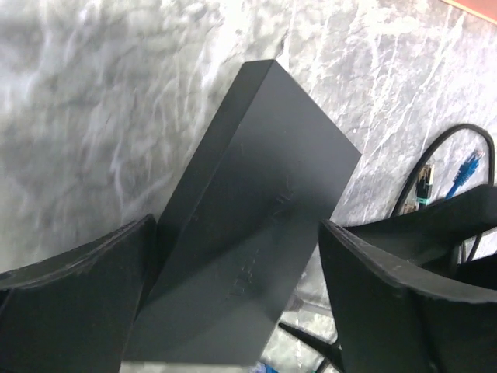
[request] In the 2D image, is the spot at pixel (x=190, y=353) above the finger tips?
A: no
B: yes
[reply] A
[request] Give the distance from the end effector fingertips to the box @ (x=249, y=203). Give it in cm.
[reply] 1.4 cm
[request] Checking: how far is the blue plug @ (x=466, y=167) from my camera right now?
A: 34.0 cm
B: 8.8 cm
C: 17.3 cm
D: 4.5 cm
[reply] A
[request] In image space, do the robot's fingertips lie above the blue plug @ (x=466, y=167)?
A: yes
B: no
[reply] B
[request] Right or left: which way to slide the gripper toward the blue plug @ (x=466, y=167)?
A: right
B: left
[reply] A
